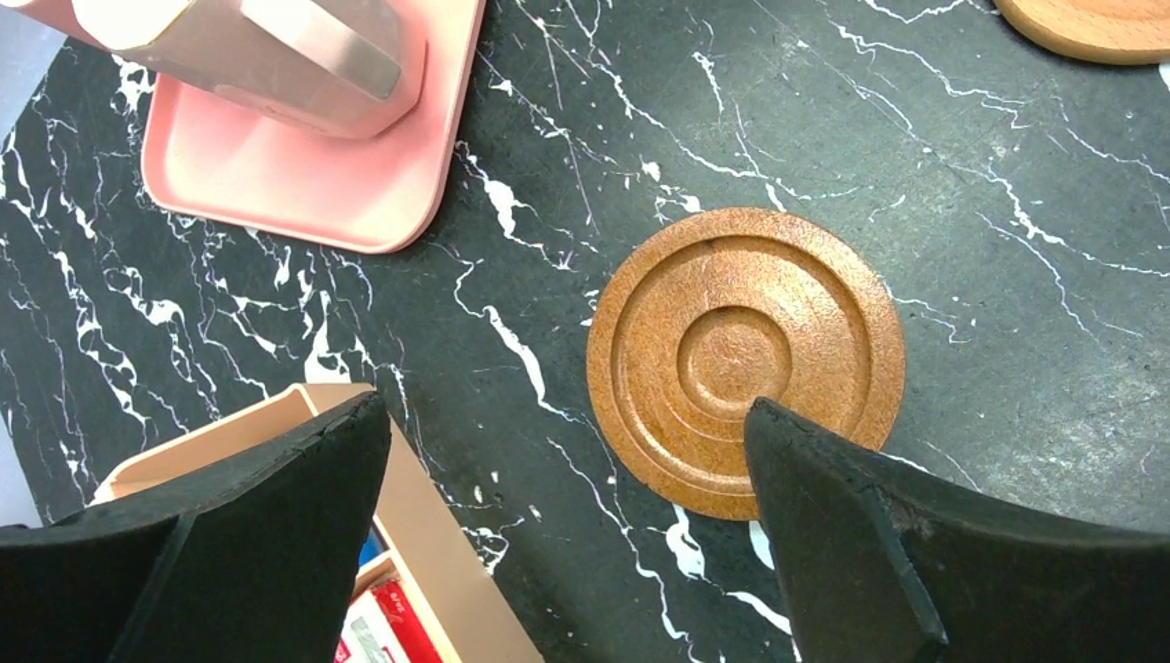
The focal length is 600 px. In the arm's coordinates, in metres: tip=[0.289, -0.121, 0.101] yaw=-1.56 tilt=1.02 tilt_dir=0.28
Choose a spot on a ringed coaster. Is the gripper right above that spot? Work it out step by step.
Ringed coaster: pixel (745, 307)
Where the gripper would land: (652, 402)
Error right in the picture ≈ 0.034 m
Error up in the picture ≈ 0.035 m
Picture right, in the arm's axes = (cos(yaw), sin(yaw)) = (cos(-1.56), sin(-1.56)) = (0.011, -1.000)
Picture up, in the arm's axes = (-sin(yaw), cos(yaw)) = (1.000, 0.011)
Move = error right × picture right + error up × picture up = 0.034 × (0.011, -1.000) + 0.035 × (1.000, 0.011) = (0.035, -0.034) m
New position = tip + move = (0.289, -0.121) + (0.035, -0.034) = (0.324, -0.155) m
Length of the move = √(0.035² + (-0.034)²) = 0.049 m
Lined up (within 0.02 m)? 0.049 ≥ 0.02, so no
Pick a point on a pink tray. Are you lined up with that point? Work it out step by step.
Pink tray: pixel (238, 169)
Where the gripper would land: (652, 402)
Error right in the picture ≈ -0.239 m
Error up in the picture ≈ 0.127 m
Picture right, in the arm's axes = (cos(yaw), sin(yaw)) = (cos(-1.56), sin(-1.56)) = (0.011, -1.000)
Picture up, in the arm's axes = (-sin(yaw), cos(yaw)) = (1.000, 0.011)
Move = error right × picture right + error up × picture up = -0.239 × (0.011, -1.000) + 0.127 × (1.000, 0.011) = (0.124, 0.240) m
New position = tip + move = (0.289, -0.121) + (0.124, 0.240) = (0.413, 0.119) m
Length of the move = √(0.124² + 0.240²) = 0.270 m
Lined up (within 0.02 m)? 0.270 ≥ 0.02, so no
